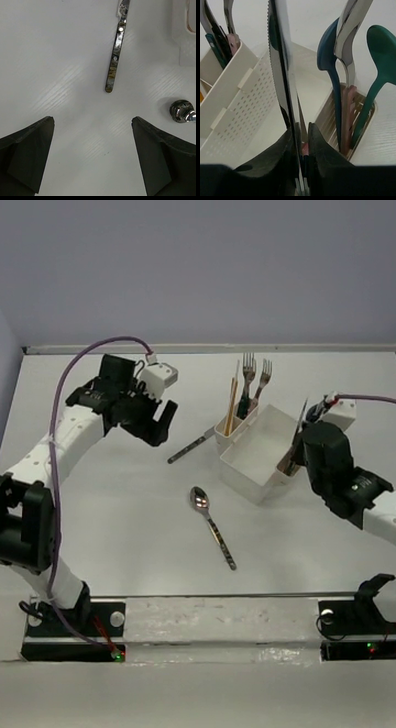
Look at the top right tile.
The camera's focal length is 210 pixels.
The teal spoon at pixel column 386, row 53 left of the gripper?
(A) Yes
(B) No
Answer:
B
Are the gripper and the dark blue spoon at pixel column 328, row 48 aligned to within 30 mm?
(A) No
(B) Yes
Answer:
A
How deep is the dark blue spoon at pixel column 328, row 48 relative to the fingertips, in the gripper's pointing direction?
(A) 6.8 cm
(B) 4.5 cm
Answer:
B
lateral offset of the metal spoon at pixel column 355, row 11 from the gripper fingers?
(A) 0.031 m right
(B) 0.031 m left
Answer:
A
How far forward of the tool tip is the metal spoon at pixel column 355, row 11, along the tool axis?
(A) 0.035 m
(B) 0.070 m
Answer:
A
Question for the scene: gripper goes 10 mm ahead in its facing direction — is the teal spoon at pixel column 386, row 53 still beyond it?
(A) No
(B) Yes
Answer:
B
